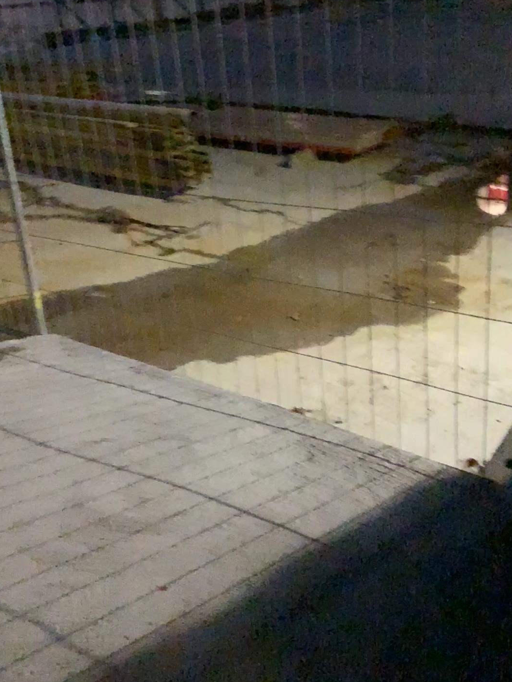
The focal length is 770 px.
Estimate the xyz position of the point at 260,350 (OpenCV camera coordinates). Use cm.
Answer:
(2, 5, 392)

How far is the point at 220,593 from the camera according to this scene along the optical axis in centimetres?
206

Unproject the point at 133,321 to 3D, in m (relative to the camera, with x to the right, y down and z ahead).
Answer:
(-0.71, -0.11, 4.46)

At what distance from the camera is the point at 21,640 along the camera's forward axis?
2.00m

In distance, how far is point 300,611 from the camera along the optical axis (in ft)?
6.46

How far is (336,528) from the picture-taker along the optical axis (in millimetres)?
2252

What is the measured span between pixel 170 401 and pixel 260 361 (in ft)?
2.74

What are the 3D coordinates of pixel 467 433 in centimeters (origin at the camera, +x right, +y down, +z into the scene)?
(85, 37, 312)

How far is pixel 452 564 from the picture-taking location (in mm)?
2068

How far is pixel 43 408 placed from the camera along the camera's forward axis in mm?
3153

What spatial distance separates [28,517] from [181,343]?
71.2 inches

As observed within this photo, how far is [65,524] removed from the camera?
7.95 ft

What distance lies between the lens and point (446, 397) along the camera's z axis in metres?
3.21

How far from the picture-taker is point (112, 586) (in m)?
2.14

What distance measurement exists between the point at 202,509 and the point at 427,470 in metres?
0.72
